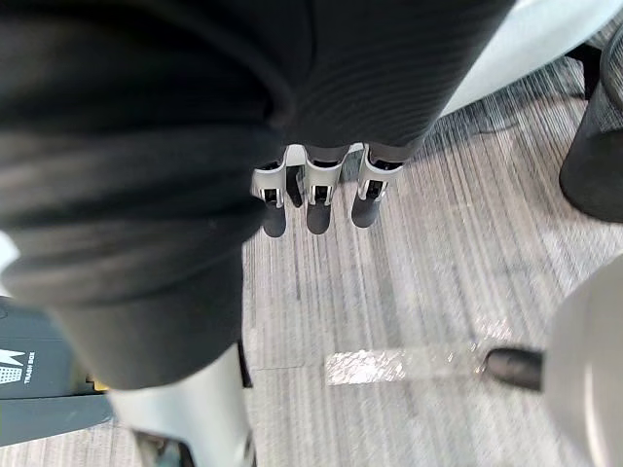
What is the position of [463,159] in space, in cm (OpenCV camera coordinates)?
(32.5, -17.4, 59.0)

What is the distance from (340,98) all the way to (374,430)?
600mm

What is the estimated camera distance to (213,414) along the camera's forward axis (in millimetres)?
59

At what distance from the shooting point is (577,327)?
184mm

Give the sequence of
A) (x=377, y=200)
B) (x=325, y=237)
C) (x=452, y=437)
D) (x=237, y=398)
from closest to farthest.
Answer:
(x=237, y=398) < (x=377, y=200) < (x=452, y=437) < (x=325, y=237)

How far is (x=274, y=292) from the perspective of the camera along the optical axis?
2.231 feet

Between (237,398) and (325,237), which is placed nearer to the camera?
(237,398)

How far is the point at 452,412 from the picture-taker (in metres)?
0.491

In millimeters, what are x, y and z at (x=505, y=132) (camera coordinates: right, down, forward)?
(399, -221, 574)

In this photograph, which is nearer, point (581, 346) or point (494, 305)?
point (581, 346)

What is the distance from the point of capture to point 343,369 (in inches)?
22.48

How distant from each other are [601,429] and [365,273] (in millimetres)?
446

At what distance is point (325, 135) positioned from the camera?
75 millimetres

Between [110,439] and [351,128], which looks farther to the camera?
[110,439]

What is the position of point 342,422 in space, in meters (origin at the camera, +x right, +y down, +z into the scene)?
(0.074, 0.330, 0.547)

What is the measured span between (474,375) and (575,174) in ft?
1.192

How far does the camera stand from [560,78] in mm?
560

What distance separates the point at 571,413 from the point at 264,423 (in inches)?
21.92

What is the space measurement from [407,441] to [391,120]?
58.7cm

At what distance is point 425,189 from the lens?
0.602 m

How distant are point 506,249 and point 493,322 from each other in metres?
0.131

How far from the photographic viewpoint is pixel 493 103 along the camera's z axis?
598 millimetres

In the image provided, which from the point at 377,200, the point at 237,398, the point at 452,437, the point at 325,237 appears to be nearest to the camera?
the point at 237,398
